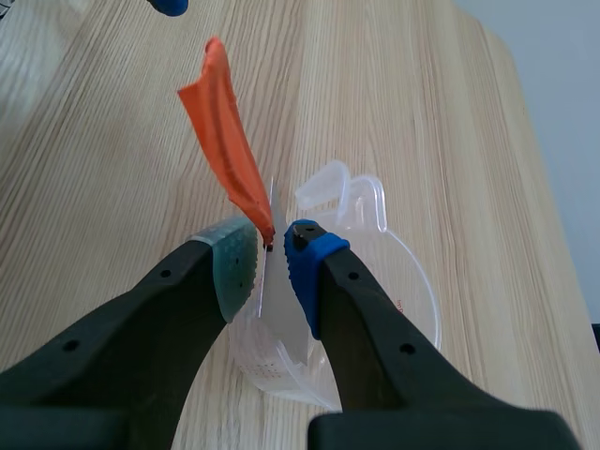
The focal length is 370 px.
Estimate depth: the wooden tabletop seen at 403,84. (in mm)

424 millimeters

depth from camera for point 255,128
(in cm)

29.1 centimeters

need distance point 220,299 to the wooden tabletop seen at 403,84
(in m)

0.391 meters

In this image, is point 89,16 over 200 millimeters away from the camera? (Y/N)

Y

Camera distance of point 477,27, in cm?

60.7 centimeters

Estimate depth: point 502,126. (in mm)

510 millimeters

